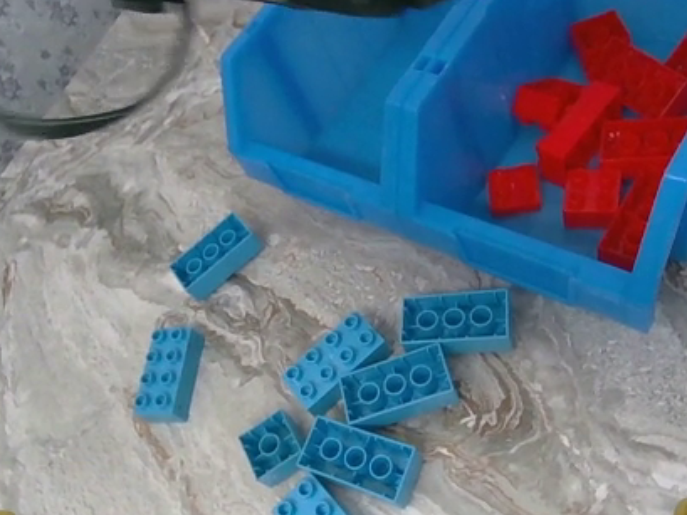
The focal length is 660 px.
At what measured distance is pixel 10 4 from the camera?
2.348 feet

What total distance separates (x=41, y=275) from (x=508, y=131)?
40.9 cm

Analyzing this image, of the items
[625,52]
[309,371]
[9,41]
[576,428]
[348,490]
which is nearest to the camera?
[576,428]

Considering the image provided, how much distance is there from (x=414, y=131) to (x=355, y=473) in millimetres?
194

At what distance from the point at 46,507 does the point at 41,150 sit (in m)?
0.38

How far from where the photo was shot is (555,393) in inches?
14.33

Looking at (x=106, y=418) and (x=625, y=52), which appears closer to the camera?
(x=625, y=52)

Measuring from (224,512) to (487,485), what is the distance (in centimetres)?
16.1

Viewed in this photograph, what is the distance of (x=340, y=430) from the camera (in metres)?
0.38

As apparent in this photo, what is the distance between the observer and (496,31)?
394 millimetres

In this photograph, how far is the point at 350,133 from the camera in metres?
0.53

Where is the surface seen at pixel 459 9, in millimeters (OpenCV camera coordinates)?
(67, -145, 388)

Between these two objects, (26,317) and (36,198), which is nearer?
(26,317)

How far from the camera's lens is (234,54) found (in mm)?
443

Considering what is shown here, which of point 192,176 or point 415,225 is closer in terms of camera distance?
point 415,225

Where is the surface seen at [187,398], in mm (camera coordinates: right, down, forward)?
(-106, 96, 442)

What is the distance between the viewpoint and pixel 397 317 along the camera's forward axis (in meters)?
0.42

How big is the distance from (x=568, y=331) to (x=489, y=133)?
0.451 ft

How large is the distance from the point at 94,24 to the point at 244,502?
0.65 m

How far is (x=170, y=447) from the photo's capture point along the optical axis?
433 millimetres

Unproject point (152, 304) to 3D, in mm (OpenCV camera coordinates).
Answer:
(-148, 37, 507)

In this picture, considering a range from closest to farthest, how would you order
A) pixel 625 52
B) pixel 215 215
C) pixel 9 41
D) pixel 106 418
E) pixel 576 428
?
pixel 576 428
pixel 625 52
pixel 106 418
pixel 215 215
pixel 9 41

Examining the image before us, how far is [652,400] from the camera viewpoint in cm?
34.4
